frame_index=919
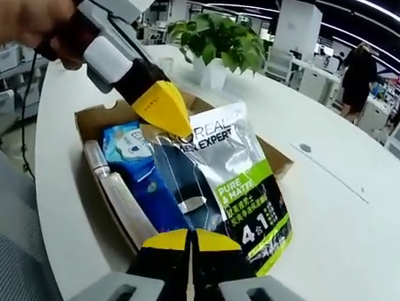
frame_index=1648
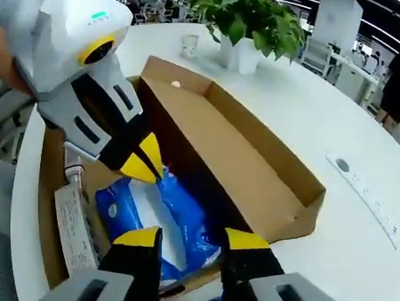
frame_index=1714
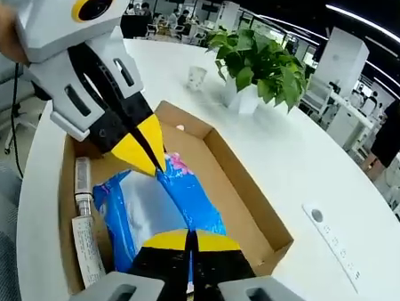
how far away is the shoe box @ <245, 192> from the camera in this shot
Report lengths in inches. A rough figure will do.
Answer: roughly 13 inches
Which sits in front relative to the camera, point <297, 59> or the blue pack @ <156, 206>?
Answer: the blue pack @ <156, 206>
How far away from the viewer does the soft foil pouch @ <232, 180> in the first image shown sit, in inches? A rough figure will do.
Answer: roughly 6 inches
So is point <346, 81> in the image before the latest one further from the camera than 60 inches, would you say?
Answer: yep
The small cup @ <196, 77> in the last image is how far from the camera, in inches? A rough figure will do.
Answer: roughly 27 inches
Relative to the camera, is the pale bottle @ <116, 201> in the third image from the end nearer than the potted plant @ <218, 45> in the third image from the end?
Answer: yep
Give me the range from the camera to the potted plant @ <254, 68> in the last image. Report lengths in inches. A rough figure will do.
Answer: roughly 20 inches
